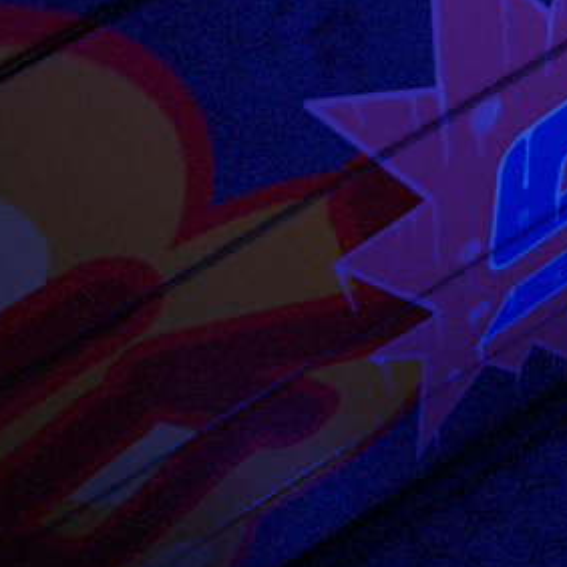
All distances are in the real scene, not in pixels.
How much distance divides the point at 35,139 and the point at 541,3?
168 cm

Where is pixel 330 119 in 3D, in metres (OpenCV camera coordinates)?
(0.14, -0.52, 2.06)

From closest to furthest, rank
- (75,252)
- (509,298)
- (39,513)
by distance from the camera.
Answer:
1. (75,252)
2. (39,513)
3. (509,298)

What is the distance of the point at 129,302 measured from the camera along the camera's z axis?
212cm

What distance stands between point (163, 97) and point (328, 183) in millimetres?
705

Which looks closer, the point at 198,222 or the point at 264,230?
the point at 198,222

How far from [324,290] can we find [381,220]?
35 cm

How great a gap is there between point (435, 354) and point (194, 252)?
1.67 m

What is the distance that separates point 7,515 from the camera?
8.15 ft

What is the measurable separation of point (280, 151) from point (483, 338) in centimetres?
190

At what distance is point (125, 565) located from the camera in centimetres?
317

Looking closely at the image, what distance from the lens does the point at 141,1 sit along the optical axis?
155cm

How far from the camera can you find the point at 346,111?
6.81ft

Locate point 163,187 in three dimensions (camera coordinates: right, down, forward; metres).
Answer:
(-0.36, -0.28, 1.91)

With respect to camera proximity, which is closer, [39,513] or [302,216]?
[302,216]

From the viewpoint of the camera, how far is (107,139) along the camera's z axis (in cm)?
173

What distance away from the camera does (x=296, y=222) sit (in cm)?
227

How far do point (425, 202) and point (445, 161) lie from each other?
172 mm

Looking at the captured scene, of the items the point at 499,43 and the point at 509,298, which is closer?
the point at 499,43

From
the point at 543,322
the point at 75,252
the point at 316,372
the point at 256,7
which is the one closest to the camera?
the point at 256,7

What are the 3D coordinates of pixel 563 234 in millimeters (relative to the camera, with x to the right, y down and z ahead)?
(1327, -231, 3185)

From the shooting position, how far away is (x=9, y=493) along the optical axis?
2409 millimetres

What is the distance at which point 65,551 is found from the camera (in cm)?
284
